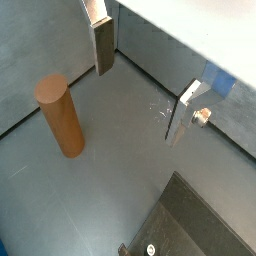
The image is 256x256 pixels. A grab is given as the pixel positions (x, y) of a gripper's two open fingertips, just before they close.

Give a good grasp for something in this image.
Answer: [[36, 122], [80, 97]]

